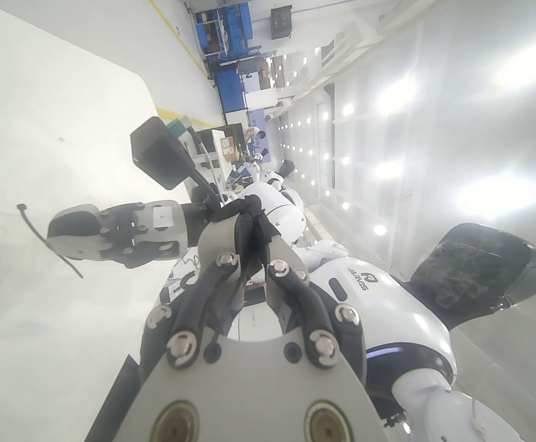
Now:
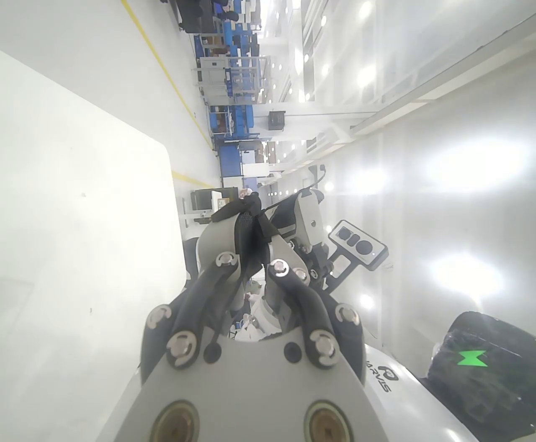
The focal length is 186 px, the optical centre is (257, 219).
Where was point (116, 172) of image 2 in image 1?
[91, 112]
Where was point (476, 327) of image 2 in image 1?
[467, 237]
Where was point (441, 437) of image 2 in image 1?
[408, 320]
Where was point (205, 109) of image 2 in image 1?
[190, 20]
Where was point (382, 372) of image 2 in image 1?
[363, 277]
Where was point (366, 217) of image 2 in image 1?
[389, 142]
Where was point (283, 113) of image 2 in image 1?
[289, 9]
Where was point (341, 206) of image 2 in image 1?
[361, 132]
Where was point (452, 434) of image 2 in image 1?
[418, 317]
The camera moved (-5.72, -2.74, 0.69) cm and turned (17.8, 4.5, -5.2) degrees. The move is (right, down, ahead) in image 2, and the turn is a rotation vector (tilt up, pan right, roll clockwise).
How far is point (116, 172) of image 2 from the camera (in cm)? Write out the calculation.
Same point in image 1: (91, 112)
Lens distortion: small
Without the rotation = (91, 112) rotated by (-17.8, -4.5, 5.2) degrees = (95, 161)
Parallax in x = 95 − 116 = -21 px
Pixels from centre = 95 − 257 = -162 px
Depth = (focal length × move right − pixels from centre × move ahead) ÷ parallax = (186 × (-5.72) − (-162) × 0.69) ÷ (-21) = (-1063.92 − (-111.78)) ÷ (-21) = -952.14 ÷ (-21) = 45.3 cm
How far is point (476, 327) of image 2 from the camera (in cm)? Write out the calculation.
Same point in image 1: (467, 237)
Lens distortion: small
Without the rotation = (467, 237) rotated by (-17.8, -4.5, 5.2) degrees = (449, 314)
Parallax in x = 449 − 476 = -27 px
Pixels from centre = 449 − 257 = 192 px
Depth = (focal length × move right − pixels from centre × move ahead) ÷ parallax = (186 × (-5.72) − 192 × 0.69) ÷ (-27) = (-1063.92 − 132.48) ÷ (-27) = -1196.4 ÷ (-27) = 44.3 cm
